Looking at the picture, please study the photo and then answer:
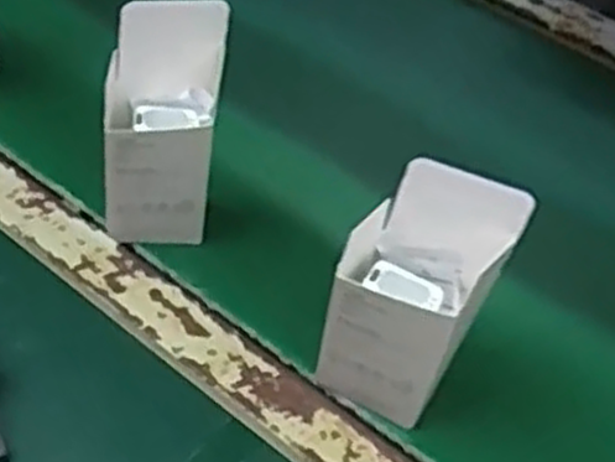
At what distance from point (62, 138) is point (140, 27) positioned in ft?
0.74

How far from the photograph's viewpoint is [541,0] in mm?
834

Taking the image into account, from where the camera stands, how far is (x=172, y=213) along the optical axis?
59.5 centimetres

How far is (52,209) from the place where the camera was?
606 mm

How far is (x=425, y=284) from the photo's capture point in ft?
1.64

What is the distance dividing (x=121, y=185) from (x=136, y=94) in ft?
0.18

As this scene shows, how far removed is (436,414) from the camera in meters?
0.60

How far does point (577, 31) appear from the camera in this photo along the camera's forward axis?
813mm

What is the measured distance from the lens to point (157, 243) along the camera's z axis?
2.017ft

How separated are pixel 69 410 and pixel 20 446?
0.115 ft

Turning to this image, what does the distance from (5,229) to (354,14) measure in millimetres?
366

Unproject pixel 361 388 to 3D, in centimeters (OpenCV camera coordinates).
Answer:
(3.0, 9.0, 54.6)

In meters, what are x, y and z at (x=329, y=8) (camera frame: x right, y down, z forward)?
(0.014, -0.181, 0.819)

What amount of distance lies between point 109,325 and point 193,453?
9.8 cm

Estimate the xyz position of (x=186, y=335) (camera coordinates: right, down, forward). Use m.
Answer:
(-0.072, 0.062, 0.560)

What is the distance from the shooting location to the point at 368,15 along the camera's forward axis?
81.6 cm

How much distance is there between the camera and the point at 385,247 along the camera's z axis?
51.0 centimetres
